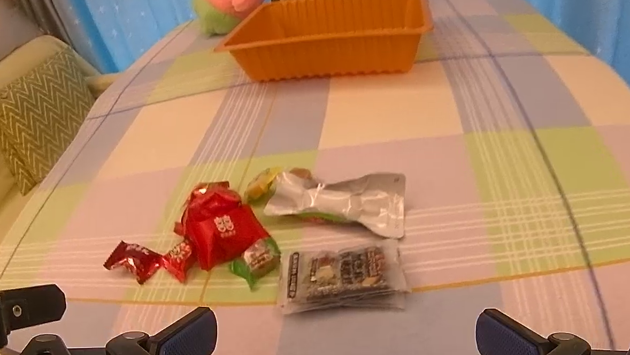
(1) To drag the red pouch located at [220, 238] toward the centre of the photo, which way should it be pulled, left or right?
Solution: right
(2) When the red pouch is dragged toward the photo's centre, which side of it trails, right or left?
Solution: left
